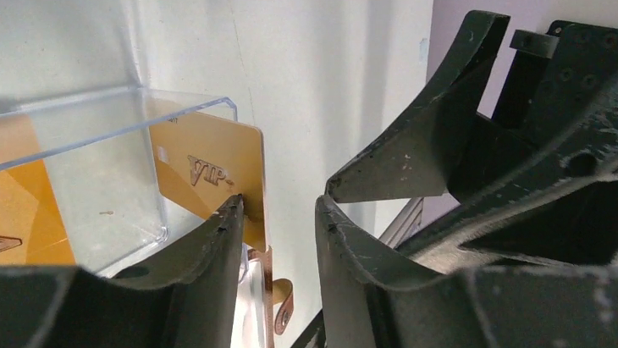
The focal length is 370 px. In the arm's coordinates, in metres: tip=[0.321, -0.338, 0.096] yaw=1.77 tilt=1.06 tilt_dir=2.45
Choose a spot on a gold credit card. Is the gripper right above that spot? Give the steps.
Gold credit card: pixel (206, 146)
Going straight down, the gripper lands at: (192, 178)
Offset right in the picture: about -0.005 m, ignoring height (the point only appears right of the landing spot because of the viewpoint)
Offset up in the picture: about 0.020 m
Picture right, in the arm's axes = (cos(yaw), sin(yaw)) = (cos(1.77), sin(1.77)) = (-0.198, 0.980)
Picture up, in the arm's axes = (-sin(yaw), cos(yaw)) = (-0.980, -0.198)
Move = offset right * picture right + offset up * picture up = -0.005 * (-0.198, 0.980) + 0.020 * (-0.980, -0.198) = (-0.019, -0.009) m
New position = tip + move = (0.321, -0.338) + (-0.019, -0.009) = (0.302, -0.347) m
Length of the move = sqrt((-0.019)^2 + (-0.009)^2) = 0.021 m
Lined up (within 0.02 m)? 0.021 >= 0.02, so no
